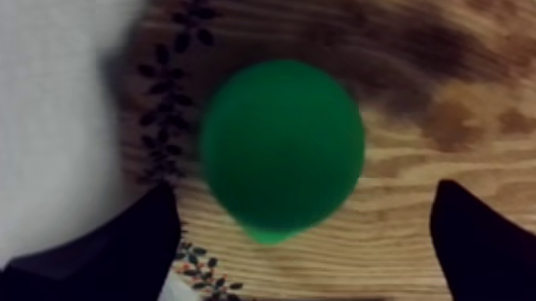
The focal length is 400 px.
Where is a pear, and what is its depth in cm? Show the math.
Pixel: (283, 145)
Edges: (224, 84), (338, 207)
Span in the image = √((338 - 224)² + (207 - 84)²) = 168 px
Real span ≈ 5.9 cm
Distance = focal length · real span / span in the image = 400 · 5.9 / 168 = 14.0 cm
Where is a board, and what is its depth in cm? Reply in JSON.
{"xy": [479, 49], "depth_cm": 18.1}
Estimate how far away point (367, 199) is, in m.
0.20
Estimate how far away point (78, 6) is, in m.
0.14
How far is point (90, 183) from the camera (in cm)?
17.6
